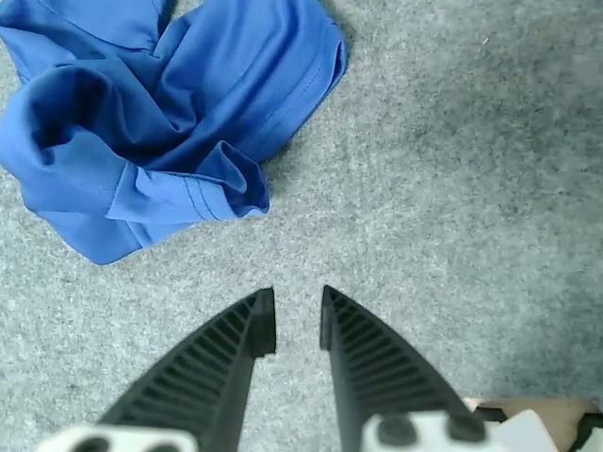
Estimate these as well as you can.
Operator: How far away does pixel (x=259, y=199) sit from the point where this was shot? Roughly is fine.
Robot: 25cm.
Operator: How far off is pixel (x=182, y=168) from whoever took this picture? Roughly is fine.
Robot: 25cm.
Operator: Need to know how much deeper pixel (x=556, y=197) is than pixel (x=448, y=423). Roughly is fine.
Robot: 15cm.
Operator: Does the gap between the lens and pixel (x=291, y=49) exceed 50cm?
Robot: No.
